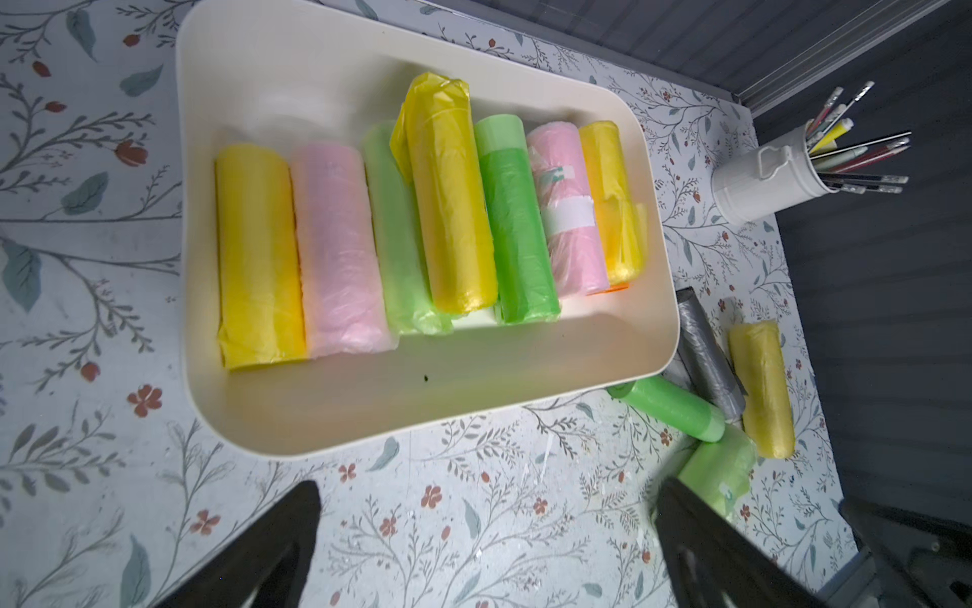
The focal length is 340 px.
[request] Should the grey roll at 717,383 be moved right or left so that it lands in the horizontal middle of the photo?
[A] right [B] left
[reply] [B] left
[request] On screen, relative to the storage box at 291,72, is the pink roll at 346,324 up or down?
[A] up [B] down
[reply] [B] down
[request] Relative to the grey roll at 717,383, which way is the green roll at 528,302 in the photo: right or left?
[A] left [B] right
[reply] [A] left
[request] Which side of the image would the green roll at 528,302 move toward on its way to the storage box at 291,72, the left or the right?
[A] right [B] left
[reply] [B] left
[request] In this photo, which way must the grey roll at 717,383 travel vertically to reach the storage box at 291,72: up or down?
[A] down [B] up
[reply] [B] up
